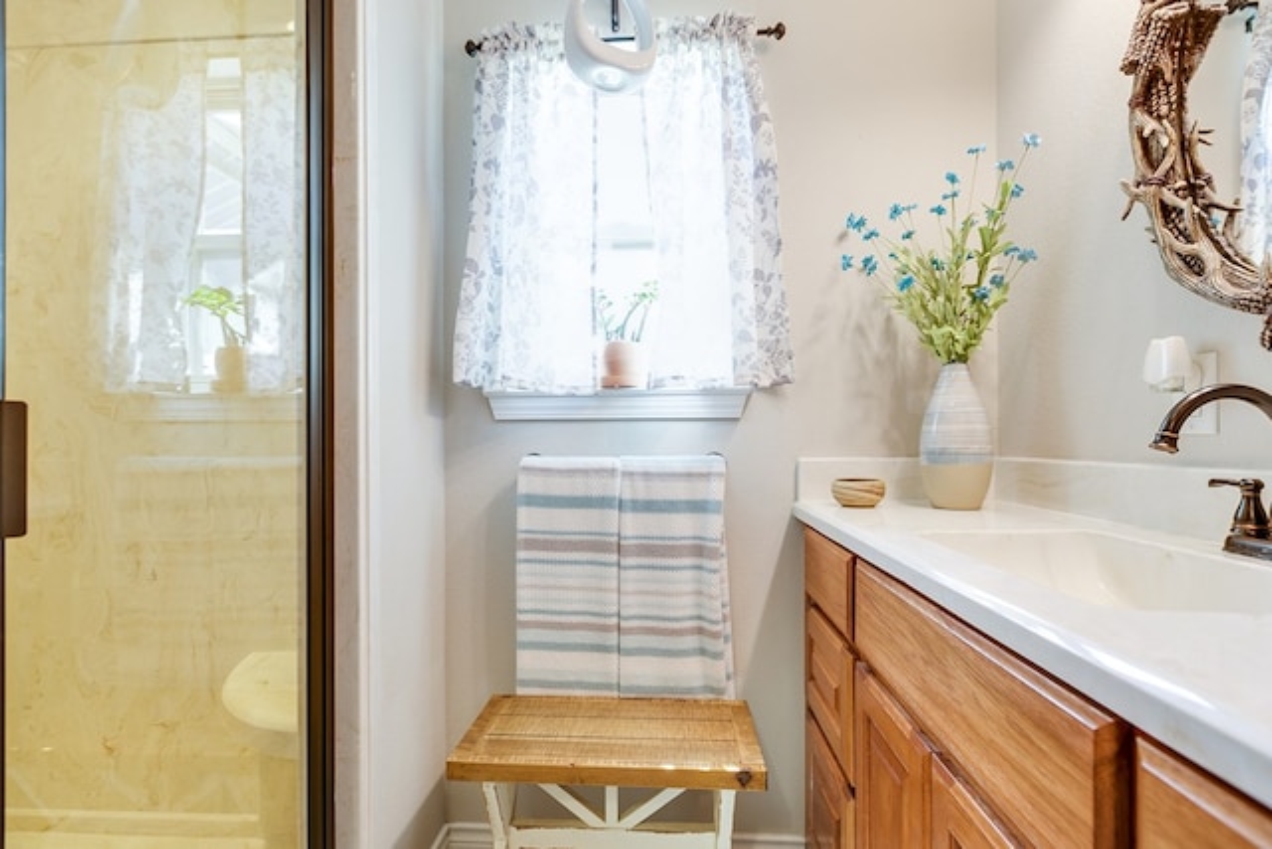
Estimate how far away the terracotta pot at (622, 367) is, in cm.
155.7
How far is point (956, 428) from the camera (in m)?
1.42
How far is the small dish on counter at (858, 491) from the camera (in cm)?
143.9
